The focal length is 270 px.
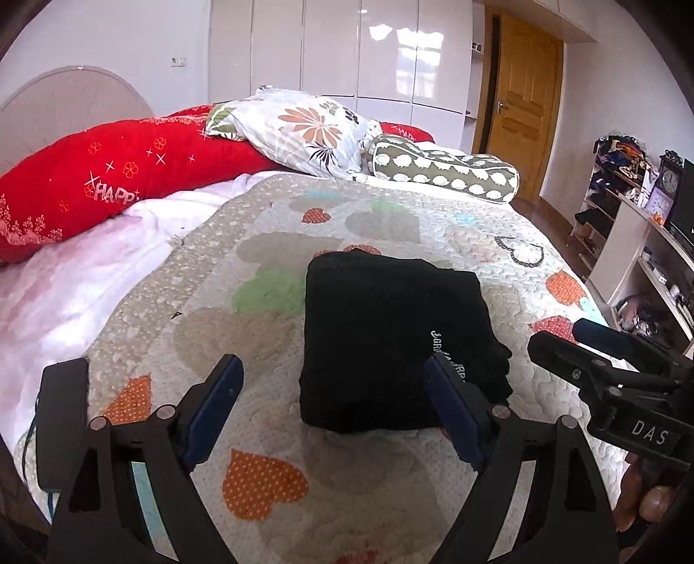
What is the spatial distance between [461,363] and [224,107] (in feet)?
2.35

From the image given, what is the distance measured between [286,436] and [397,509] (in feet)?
0.33

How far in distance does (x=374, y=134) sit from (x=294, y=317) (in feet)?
2.53

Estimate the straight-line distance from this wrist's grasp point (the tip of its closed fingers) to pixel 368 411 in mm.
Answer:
78

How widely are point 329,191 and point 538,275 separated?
42.7 centimetres

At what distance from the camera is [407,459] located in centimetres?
16.3

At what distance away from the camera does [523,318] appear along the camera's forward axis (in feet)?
0.90

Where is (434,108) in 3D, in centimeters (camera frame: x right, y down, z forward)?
(77.6, -135.5, 163.3)

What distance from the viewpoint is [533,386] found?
0.663 feet

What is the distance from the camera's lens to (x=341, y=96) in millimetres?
1679

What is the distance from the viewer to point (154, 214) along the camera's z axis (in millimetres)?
487

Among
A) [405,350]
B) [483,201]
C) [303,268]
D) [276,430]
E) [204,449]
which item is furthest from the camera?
[483,201]

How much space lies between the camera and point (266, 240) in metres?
0.39

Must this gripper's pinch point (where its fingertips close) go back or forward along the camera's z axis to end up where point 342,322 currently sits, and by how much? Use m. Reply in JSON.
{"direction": "forward", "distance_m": 0.086}

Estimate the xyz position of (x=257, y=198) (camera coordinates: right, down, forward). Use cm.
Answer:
(-15.3, -17.2, 50.3)

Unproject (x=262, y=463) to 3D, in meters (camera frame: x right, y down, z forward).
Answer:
(-0.051, 0.130, 0.157)

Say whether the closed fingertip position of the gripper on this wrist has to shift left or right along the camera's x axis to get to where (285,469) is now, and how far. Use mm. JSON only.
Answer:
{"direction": "left", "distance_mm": 34}

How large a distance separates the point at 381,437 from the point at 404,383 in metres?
0.05

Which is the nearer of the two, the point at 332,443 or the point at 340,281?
the point at 332,443

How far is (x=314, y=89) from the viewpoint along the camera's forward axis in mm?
1678

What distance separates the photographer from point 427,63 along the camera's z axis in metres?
1.41

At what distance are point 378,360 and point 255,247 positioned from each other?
0.850 ft

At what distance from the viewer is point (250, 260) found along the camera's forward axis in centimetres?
35.3

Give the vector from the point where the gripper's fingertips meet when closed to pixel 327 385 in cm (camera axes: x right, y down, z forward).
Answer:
(-0.4, 3.8, 5.4)

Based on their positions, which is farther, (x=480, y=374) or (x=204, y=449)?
(x=480, y=374)

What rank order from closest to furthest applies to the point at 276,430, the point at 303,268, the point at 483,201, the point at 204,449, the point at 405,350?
the point at 204,449, the point at 276,430, the point at 405,350, the point at 303,268, the point at 483,201
